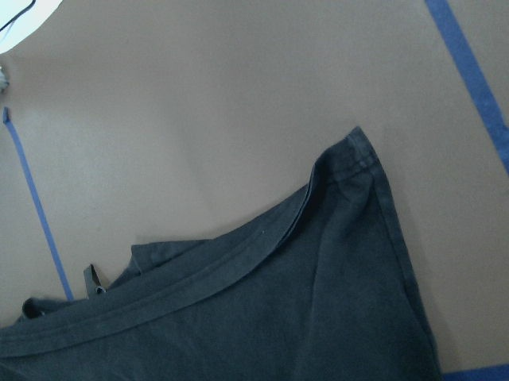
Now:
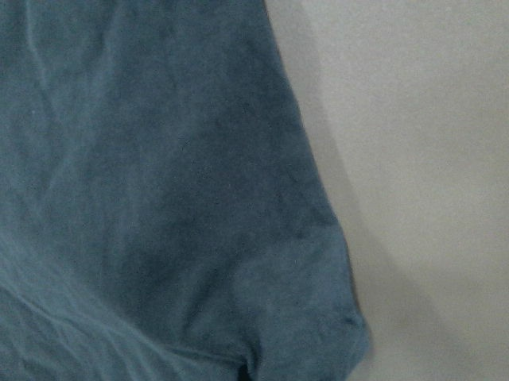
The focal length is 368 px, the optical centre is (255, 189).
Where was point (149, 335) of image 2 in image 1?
out of view
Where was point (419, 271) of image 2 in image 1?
out of view
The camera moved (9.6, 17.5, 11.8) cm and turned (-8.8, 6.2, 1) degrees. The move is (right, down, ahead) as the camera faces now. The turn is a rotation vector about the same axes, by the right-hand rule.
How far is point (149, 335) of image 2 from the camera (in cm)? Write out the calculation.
Match in image 1: out of view, so can't triangulate
Depth by eye: about 16.8 cm
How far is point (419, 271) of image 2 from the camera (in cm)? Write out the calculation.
Match in image 1: out of view, so can't triangulate
Depth by eye: about 13.6 cm
